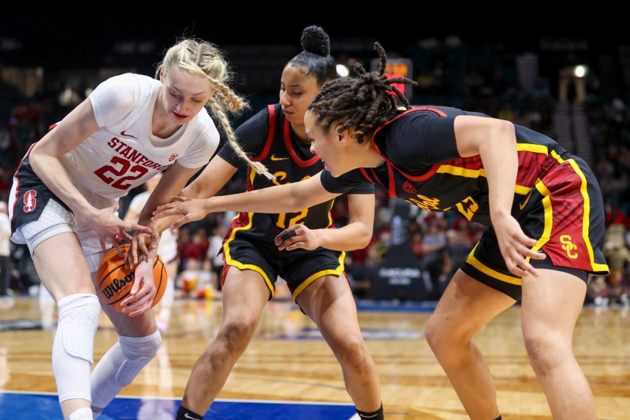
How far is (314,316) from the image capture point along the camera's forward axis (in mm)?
3584

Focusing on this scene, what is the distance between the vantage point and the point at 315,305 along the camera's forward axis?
11.8 ft

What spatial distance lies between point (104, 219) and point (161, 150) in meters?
0.46

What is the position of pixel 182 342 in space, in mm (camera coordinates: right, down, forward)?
(-1376, 1376, 7133)

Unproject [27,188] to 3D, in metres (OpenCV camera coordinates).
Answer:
(-1.35, -0.10, 3.24)

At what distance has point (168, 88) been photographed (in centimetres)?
309

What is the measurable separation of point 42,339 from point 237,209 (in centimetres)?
481

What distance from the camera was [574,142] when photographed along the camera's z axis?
61.7ft

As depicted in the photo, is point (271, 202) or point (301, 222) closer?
point (271, 202)

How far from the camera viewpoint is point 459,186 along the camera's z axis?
9.16 ft

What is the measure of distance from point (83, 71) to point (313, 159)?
68.8ft

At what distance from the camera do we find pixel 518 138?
2.78 meters

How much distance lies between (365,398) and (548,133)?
15.8 m

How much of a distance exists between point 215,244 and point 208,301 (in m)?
1.35

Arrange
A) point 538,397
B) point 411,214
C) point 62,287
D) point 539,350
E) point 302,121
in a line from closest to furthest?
point 539,350, point 62,287, point 302,121, point 538,397, point 411,214

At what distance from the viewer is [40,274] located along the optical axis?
119 inches

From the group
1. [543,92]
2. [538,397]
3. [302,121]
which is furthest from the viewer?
[543,92]

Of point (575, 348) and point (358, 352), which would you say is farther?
point (575, 348)

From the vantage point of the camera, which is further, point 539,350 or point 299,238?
point 299,238

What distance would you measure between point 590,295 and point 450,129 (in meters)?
10.5

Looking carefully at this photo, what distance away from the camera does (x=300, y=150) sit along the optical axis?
3742mm

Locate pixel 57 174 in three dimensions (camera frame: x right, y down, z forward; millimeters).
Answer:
(-1157, -159, 3088)

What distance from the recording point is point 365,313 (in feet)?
34.1
